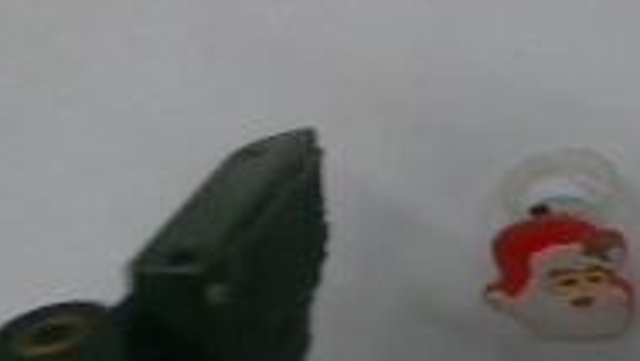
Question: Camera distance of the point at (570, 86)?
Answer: 142 mm.

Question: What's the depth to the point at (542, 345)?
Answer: 120 mm.

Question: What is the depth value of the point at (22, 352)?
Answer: 69 mm.

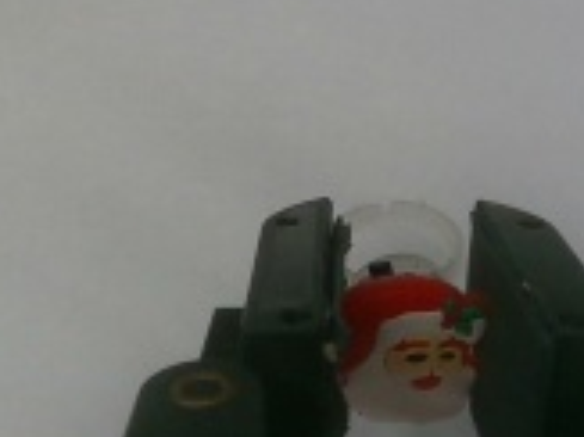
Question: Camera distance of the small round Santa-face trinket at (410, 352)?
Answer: 87 mm.

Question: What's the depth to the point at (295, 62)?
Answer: 175 mm.

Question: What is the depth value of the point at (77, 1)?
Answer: 189 mm.

